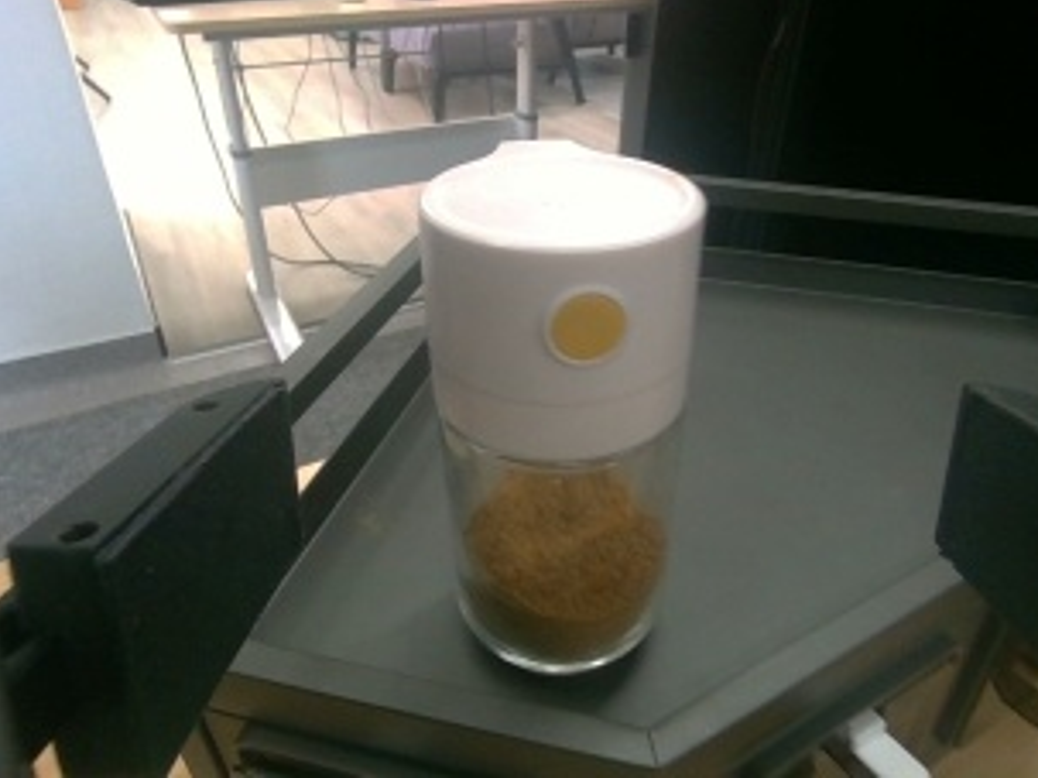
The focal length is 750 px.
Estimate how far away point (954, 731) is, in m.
0.270
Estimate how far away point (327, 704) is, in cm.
18.1
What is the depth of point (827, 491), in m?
0.272
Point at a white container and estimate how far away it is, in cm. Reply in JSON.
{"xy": [556, 221], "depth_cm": 14.2}
